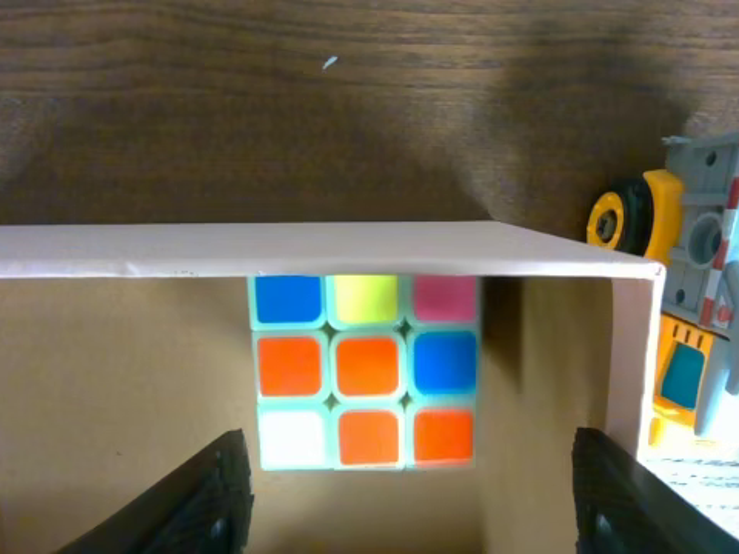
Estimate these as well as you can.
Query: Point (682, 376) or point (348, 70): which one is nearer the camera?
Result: point (682, 376)
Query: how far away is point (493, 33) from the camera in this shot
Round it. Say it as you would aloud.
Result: seventeen centimetres
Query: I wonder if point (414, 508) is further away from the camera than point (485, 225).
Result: yes
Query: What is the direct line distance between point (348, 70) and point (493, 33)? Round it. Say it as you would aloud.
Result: five centimetres
